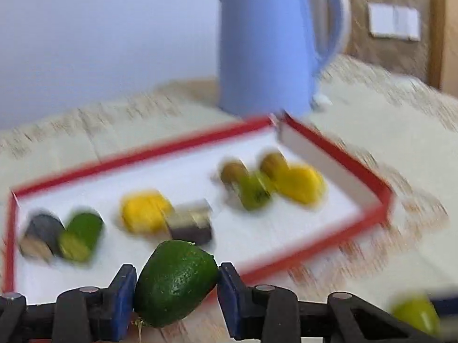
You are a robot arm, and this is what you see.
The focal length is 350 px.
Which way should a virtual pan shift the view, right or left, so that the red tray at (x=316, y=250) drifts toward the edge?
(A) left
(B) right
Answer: A
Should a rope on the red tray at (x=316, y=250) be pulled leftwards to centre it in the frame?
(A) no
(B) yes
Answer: B
